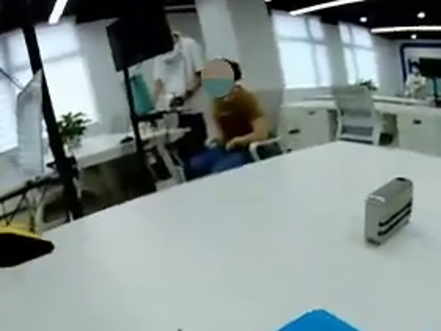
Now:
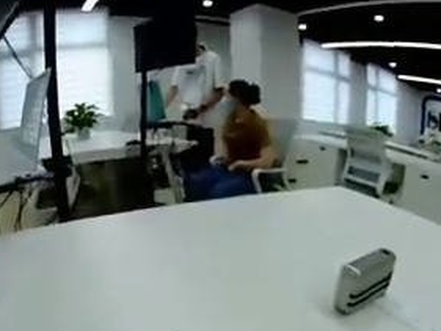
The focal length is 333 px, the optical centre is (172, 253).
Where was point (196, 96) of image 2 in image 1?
[180, 83]
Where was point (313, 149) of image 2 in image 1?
[302, 116]
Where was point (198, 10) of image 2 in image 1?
[164, 1]
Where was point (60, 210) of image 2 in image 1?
[72, 211]
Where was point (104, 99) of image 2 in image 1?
[88, 106]
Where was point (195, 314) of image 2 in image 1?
[233, 269]
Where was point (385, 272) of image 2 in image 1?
[406, 198]
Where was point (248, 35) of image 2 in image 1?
[217, 16]
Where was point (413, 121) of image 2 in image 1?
[394, 71]
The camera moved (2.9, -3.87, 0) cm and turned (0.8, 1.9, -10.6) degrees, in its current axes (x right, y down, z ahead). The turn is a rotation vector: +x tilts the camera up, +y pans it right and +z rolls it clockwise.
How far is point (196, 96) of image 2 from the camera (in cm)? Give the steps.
Same point in image 1: (180, 83)
Lens distortion: too large to triangulate
Estimated depth ≈ 223.6 cm
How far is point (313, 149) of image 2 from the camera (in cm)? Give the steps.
Same point in image 1: (302, 116)
Lens distortion: too large to triangulate
Estimated depth ≈ 290.4 cm
